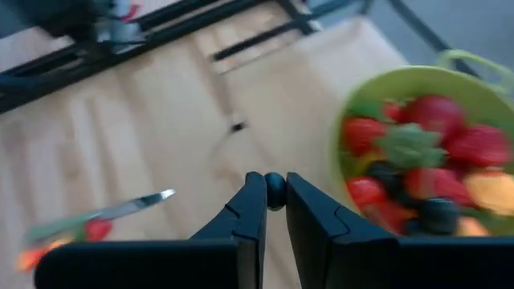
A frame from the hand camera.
<question>Judging by the image, how wide do you think the red berry at pixel (365, 129) is? I need it in inches.</question>
<answer>1.2</answer>
<question>How far is the red berry at pixel (365, 129) from me, looking through this camera? I need it in inches.</question>
<answer>7.9</answer>
